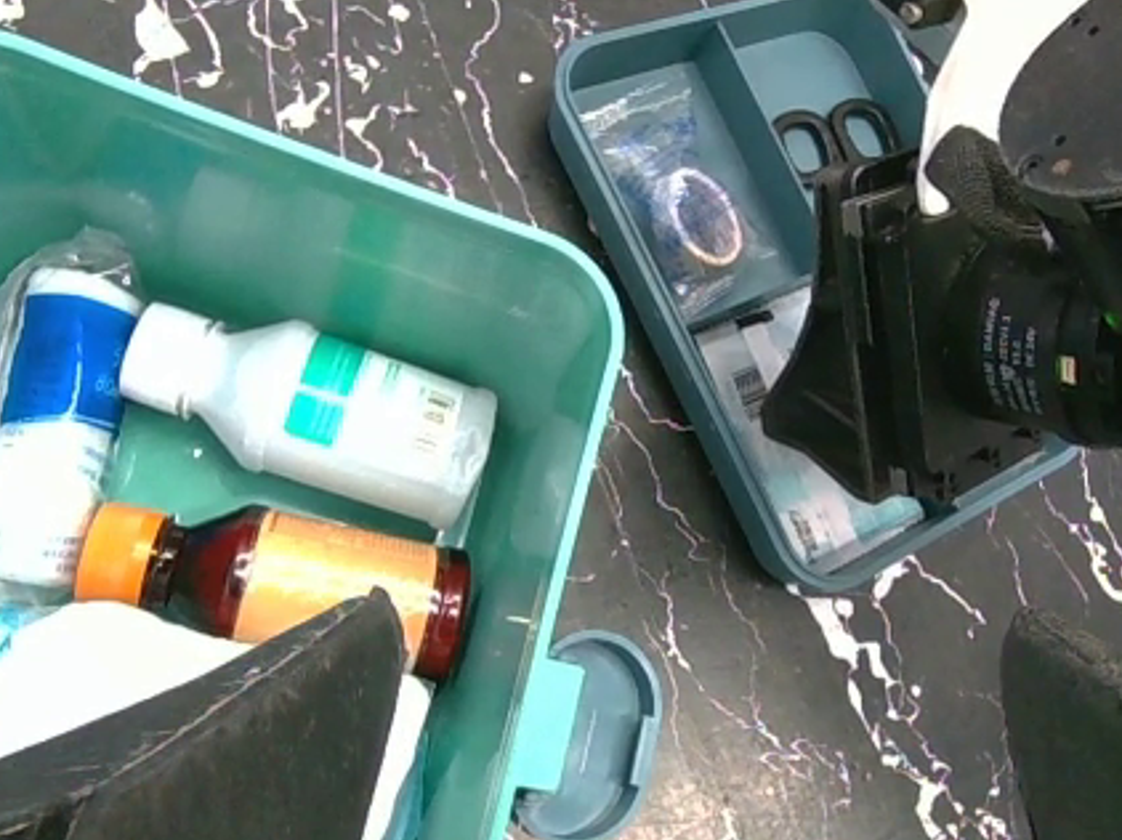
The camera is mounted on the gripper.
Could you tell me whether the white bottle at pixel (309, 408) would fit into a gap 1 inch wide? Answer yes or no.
No

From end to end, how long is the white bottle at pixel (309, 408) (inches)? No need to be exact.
4 inches

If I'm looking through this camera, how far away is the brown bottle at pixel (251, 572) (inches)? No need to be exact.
11 inches

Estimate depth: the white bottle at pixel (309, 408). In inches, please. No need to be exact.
11 inches

